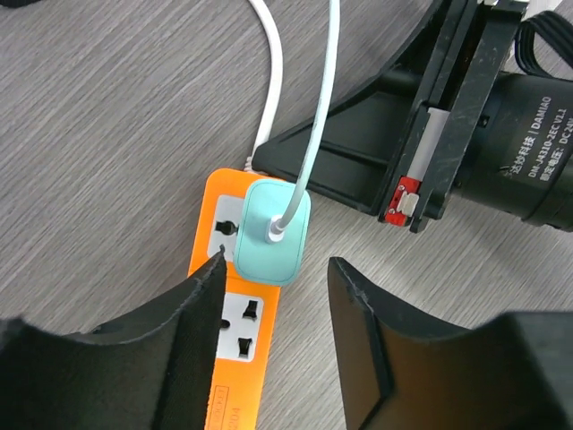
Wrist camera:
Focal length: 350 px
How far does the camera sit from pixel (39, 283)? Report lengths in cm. 20.0 centimeters
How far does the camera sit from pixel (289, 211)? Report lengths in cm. 13.3 centimeters
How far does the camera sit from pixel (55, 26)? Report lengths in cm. 20.7 centimeters
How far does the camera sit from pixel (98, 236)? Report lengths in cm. 20.5 centimeters
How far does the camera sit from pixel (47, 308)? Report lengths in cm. 20.0 centimeters
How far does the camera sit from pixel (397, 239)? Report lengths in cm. 22.6 centimeters
